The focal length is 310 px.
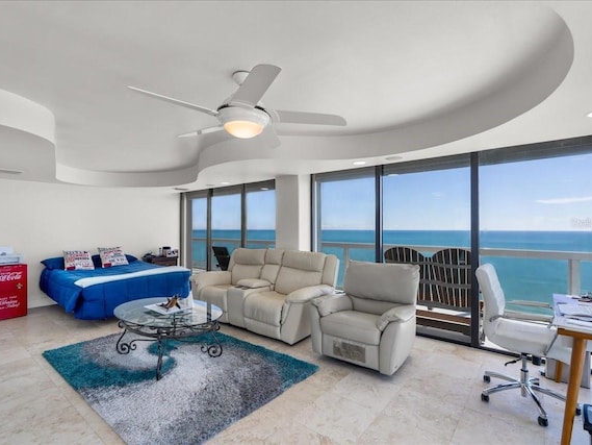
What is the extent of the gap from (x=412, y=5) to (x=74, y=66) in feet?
7.01

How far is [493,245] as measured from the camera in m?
3.61

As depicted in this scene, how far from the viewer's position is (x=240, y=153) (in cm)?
395

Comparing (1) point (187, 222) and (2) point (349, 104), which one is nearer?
(2) point (349, 104)

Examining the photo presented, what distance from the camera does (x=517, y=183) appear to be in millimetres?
3468

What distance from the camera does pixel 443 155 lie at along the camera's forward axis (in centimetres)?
380

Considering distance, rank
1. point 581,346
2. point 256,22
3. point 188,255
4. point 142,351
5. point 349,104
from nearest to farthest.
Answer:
1. point 256,22
2. point 581,346
3. point 349,104
4. point 142,351
5. point 188,255

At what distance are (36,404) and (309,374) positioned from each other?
2.22 meters

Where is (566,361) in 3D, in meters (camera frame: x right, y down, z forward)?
(1.99, 1.02, 2.31)

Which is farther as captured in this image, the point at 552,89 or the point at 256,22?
the point at 552,89

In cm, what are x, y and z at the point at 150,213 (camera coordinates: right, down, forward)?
(-338, -22, 707)

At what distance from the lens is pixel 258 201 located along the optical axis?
20.2 feet

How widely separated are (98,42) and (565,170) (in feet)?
13.8

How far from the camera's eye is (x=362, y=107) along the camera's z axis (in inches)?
114

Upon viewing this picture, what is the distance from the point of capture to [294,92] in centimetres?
250

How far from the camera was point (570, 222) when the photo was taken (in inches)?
124

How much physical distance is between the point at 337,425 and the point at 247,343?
1689 millimetres

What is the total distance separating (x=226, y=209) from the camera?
670cm

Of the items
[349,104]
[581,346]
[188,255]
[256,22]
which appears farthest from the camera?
[188,255]

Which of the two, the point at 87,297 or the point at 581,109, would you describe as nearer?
the point at 581,109

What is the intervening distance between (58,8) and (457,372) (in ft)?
13.1

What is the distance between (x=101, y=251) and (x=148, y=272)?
1694 mm

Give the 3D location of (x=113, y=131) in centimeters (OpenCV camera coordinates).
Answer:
(-207, -103, 346)
